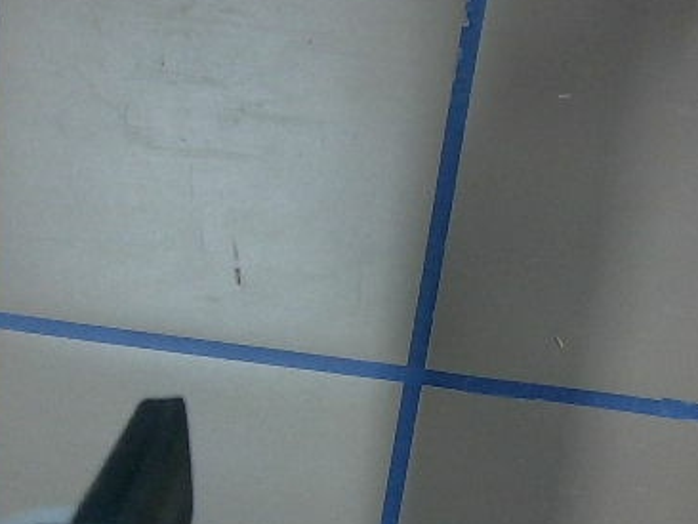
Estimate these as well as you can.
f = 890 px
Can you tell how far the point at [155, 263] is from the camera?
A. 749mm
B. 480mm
B

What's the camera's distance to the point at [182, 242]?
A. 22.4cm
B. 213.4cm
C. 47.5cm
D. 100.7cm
C

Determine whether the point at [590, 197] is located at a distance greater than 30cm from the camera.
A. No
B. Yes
B

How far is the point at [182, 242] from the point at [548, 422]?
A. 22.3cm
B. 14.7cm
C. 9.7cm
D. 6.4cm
A

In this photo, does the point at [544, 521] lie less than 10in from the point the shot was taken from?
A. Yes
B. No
B

